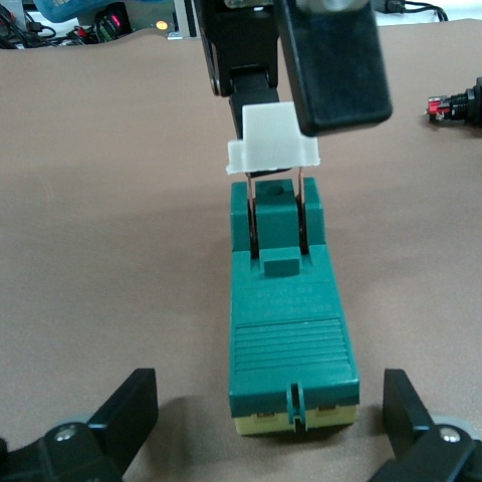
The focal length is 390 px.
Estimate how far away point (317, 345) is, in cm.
13.8
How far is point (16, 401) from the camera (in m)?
0.157
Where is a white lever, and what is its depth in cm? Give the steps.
Pixel: (270, 141)
Endpoints: (268, 104), (274, 170)
Size in the image = √((274 - 268)² + (170 - 104)²) = 66 px
Physical size ≈ 2.8 cm
Depth = focal length · physical size / size in the image = 390 · 2.8 / 66 = 16.5 cm
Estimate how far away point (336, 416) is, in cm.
13.9
